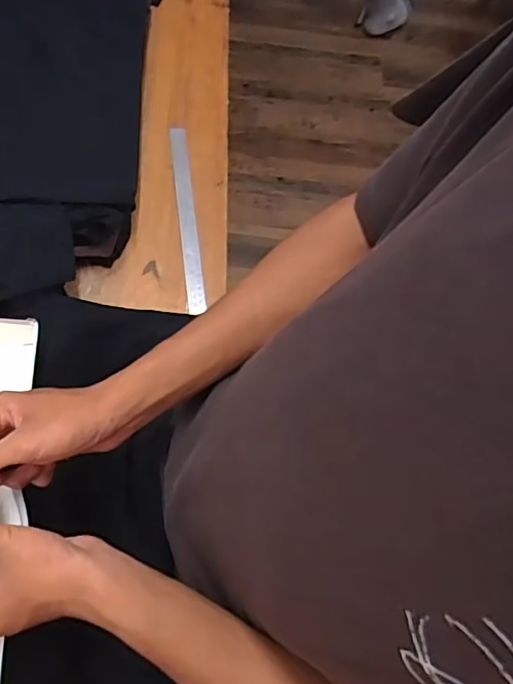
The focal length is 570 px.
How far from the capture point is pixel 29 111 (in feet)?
2.507

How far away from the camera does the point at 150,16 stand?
0.936m

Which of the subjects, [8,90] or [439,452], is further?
[8,90]

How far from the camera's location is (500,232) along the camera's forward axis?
0.825 feet

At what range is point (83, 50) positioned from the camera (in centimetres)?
84.1

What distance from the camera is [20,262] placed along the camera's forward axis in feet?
2.216

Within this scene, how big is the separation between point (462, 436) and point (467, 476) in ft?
0.047

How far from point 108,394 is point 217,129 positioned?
64.1 centimetres

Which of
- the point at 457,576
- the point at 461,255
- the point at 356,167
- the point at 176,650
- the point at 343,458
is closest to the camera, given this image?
the point at 457,576

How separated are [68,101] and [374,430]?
752 millimetres

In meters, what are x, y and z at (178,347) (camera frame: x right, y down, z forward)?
(-0.065, 0.001, 0.442)

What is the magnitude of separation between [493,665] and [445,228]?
0.169 meters

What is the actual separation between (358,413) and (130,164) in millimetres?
675

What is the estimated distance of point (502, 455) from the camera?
0.233 metres

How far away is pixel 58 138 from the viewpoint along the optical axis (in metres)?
0.783

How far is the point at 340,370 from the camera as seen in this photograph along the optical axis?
1.007 feet

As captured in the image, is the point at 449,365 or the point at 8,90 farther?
the point at 8,90

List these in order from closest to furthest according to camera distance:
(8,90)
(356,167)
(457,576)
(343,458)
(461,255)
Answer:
(457,576)
(461,255)
(343,458)
(8,90)
(356,167)

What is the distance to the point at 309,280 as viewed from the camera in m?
0.472

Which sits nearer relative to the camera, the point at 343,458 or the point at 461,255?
the point at 461,255

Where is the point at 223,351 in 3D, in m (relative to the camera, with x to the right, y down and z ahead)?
(-0.031, 0.004, 0.451)

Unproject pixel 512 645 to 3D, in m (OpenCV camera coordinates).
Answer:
(0.078, 0.097, 0.221)

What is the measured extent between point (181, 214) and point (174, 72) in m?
0.275
